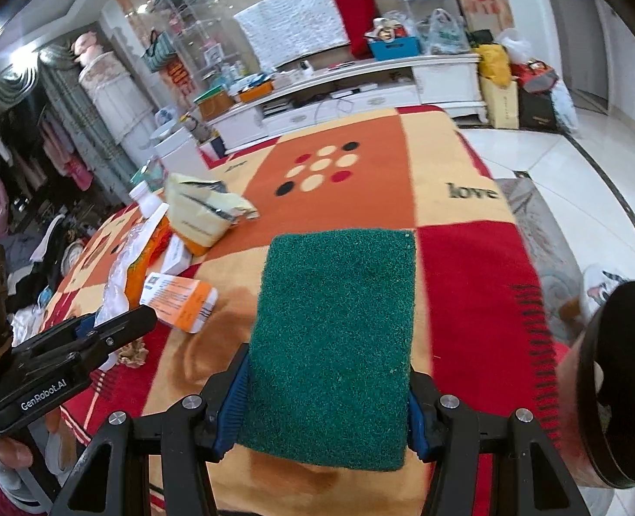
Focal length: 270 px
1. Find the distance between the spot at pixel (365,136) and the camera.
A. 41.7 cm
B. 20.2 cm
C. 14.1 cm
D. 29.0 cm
A. 41.7 cm
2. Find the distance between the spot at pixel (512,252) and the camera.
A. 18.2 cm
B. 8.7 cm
A. 18.2 cm
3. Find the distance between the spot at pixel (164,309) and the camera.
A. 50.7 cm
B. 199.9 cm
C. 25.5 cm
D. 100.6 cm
C. 25.5 cm
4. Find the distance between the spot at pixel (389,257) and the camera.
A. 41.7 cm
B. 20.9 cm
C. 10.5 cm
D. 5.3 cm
C. 10.5 cm
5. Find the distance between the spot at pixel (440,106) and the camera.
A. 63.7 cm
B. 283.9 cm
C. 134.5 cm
C. 134.5 cm
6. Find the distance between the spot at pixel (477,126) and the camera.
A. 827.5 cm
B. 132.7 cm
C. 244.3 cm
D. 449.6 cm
B. 132.7 cm
